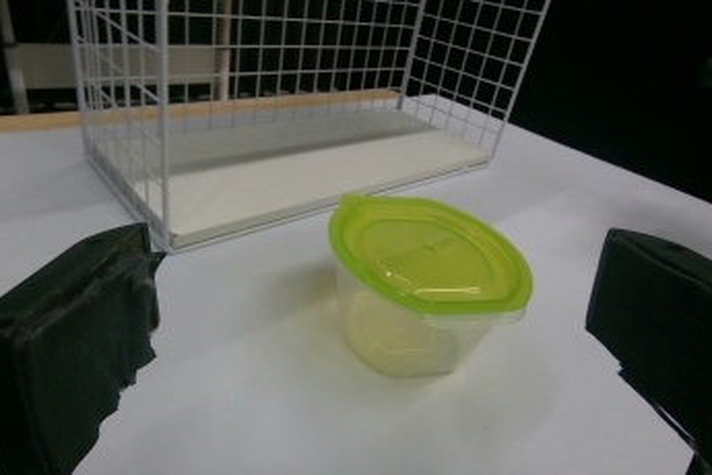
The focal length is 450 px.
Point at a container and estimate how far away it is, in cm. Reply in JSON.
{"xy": [434, 281], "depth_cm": 21.2}
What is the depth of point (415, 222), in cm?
25.6
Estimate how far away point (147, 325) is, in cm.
8.5
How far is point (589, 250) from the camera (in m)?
0.39
